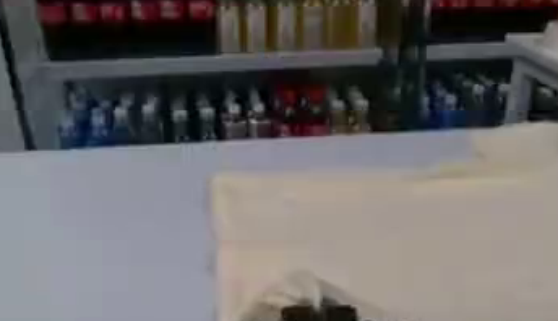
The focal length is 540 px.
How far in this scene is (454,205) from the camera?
54.2cm

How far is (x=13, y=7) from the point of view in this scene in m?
1.250

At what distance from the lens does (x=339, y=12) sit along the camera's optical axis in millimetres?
1408

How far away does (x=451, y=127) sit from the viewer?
5.093 feet

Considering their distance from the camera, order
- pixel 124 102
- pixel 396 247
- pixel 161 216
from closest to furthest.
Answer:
pixel 396 247 → pixel 161 216 → pixel 124 102

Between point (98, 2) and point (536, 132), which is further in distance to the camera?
point (98, 2)

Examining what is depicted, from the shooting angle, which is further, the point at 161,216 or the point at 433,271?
the point at 161,216

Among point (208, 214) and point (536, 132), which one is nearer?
point (208, 214)

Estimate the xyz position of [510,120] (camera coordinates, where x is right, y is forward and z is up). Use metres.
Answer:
(0.595, 1.372, 0.101)

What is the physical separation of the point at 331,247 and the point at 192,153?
26.1cm

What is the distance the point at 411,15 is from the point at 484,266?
3.278 ft

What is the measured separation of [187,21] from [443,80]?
80.1 centimetres

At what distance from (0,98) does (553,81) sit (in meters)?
1.795

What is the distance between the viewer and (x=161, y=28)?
137.7 centimetres

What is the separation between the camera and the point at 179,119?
1440 mm

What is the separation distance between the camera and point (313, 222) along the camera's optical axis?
515 millimetres

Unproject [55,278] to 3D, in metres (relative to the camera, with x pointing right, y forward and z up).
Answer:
(-0.184, 0.439, -0.097)

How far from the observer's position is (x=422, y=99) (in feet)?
5.013

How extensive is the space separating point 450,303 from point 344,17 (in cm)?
112.2

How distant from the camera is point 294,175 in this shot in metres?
0.607

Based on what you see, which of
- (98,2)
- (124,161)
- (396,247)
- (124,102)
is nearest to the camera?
(396,247)

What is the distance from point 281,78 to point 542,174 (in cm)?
107.2

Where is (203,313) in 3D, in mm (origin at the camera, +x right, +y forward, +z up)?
(-56, 396, -115)
